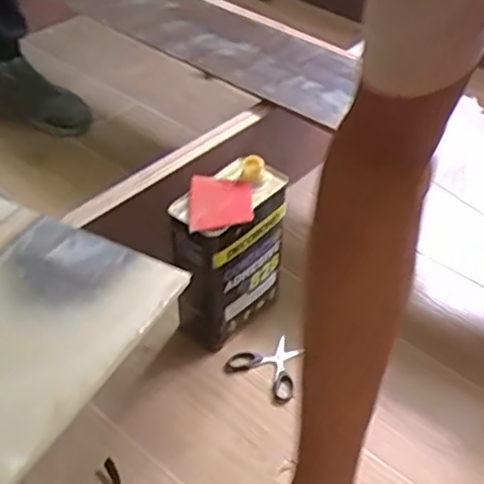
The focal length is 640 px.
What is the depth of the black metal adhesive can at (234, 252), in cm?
94.6
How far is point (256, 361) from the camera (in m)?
0.97
